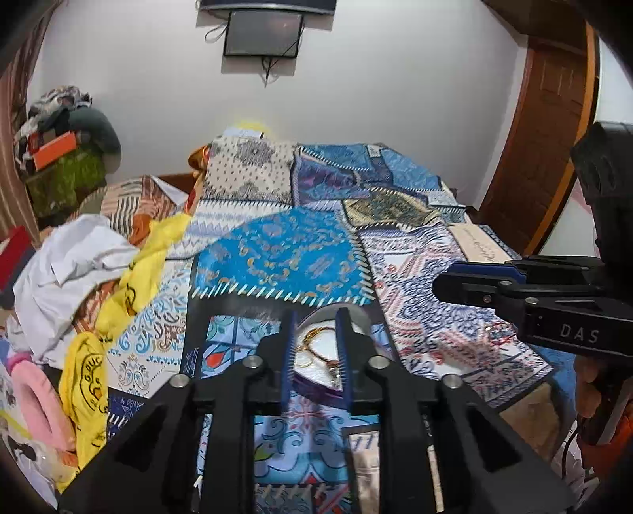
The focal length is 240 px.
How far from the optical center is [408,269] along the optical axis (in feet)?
1.065

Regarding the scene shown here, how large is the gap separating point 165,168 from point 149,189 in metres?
0.698

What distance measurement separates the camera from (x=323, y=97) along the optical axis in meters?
1.236

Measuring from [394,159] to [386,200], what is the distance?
1.201 ft

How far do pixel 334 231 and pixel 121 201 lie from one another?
2.762 ft

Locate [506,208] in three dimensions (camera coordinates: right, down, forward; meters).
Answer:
(1.664, -0.407, 1.624)

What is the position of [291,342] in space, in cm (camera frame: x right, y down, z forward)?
(-1.1, 3.6, 9.6)

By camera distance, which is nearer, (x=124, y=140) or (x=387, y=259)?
(x=387, y=259)

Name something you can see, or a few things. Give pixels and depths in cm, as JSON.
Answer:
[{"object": "quilt", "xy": [276, 253], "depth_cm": 31.9}]

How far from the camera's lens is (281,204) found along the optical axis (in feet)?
1.794

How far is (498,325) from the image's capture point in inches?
8.75

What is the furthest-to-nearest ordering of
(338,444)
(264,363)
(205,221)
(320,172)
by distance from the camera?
(320,172), (205,221), (338,444), (264,363)

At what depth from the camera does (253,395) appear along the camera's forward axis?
0.067 m

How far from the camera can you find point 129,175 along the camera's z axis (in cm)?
120.0

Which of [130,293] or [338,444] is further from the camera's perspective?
[130,293]

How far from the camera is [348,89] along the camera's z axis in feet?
4.011

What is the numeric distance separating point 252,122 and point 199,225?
107.5 cm

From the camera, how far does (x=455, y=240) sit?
1.168 feet
